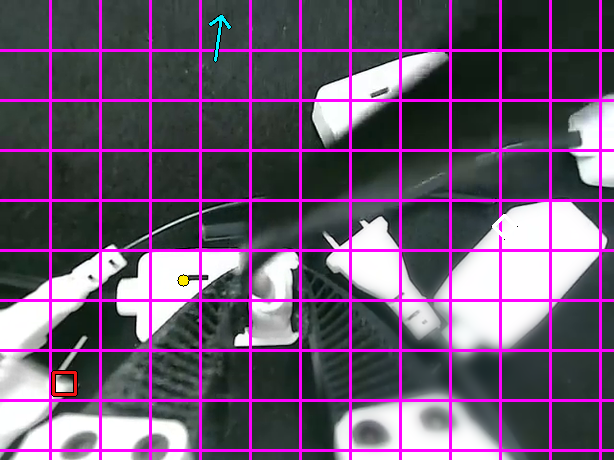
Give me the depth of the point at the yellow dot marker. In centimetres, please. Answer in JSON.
{"estimate_cm": 13.5}
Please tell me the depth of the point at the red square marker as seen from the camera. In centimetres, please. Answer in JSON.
{"estimate_cm": 13.4}
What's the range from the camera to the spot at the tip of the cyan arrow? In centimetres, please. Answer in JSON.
{"estimate_cm": 16.2}
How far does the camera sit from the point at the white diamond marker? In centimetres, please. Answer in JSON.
{"estimate_cm": 13.7}
